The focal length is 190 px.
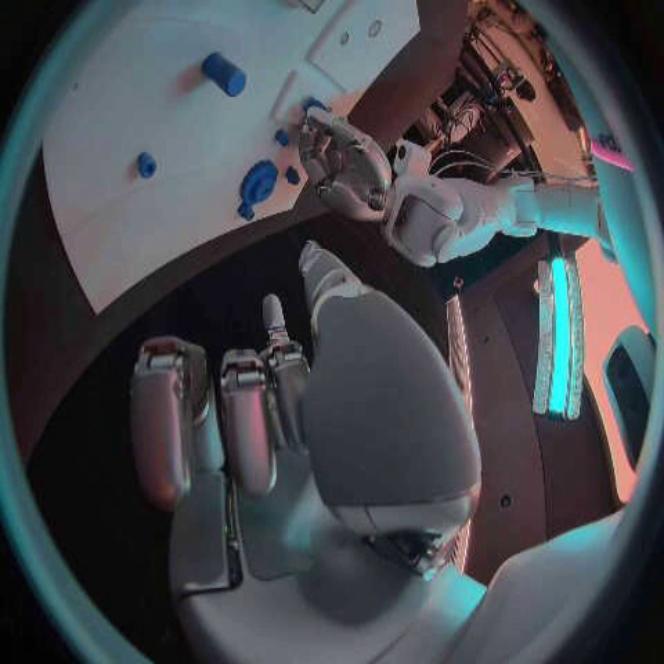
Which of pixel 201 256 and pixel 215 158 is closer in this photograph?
pixel 215 158

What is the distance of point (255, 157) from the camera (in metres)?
0.188

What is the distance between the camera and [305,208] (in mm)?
469

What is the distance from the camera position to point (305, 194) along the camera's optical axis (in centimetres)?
40.3

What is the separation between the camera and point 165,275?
21.1 centimetres

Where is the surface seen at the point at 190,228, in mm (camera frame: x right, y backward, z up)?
(-172, -185, 103)

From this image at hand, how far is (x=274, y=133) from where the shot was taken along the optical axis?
0.588ft

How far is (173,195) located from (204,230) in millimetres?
83

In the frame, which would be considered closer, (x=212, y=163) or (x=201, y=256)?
(x=212, y=163)

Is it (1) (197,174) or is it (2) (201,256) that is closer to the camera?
(1) (197,174)

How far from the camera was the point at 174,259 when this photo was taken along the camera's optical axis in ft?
0.684

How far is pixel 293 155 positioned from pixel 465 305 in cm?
269.3

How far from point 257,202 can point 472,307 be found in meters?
2.658

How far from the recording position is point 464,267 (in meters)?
2.163

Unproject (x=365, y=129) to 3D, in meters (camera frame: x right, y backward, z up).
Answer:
(0.088, -0.319, 0.362)

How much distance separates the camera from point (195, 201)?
163mm

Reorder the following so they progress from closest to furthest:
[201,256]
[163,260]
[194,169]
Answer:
[194,169], [163,260], [201,256]

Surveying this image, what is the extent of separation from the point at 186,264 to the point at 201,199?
11.3 cm

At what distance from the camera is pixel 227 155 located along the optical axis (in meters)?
0.153

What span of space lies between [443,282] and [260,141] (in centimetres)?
285.8

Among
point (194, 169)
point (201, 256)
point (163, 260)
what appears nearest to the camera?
point (194, 169)

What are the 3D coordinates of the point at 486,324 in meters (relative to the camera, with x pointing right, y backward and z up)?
(1.851, -1.698, 0.062)

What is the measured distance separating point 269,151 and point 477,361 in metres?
2.206
